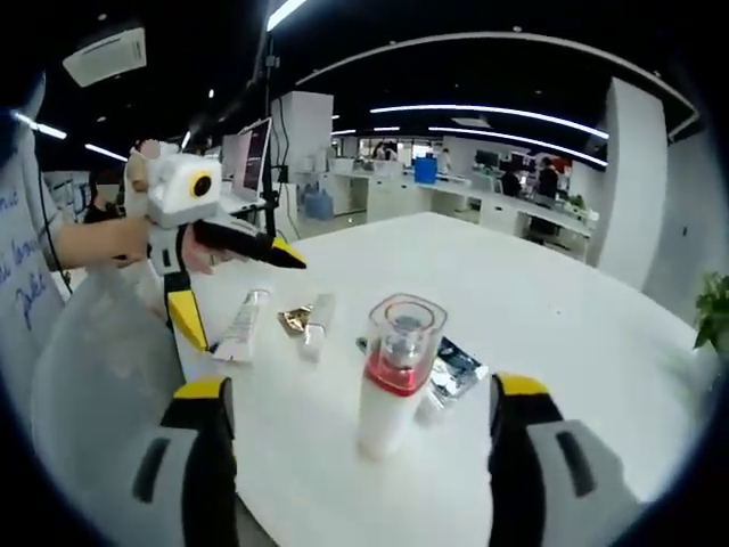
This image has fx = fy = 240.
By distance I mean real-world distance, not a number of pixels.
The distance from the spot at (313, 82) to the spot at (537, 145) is 186.6 inches.
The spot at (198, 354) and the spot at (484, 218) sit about 94.5 inches from each other.
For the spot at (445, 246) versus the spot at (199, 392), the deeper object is the spot at (445, 246).
